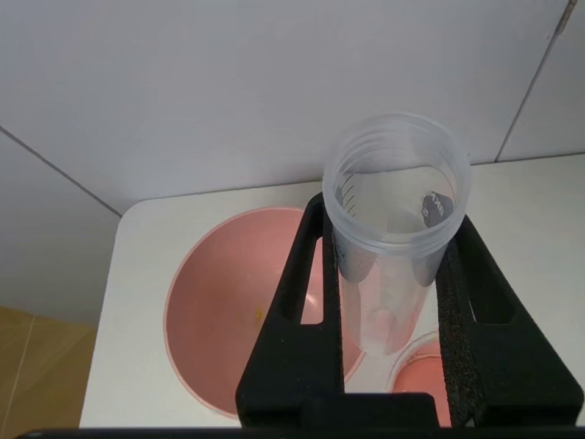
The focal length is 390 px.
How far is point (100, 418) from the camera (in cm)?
32.4
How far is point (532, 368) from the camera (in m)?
0.068
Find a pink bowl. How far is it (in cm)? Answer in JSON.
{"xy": [227, 276], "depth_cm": 32.9}
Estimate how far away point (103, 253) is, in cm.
52.2
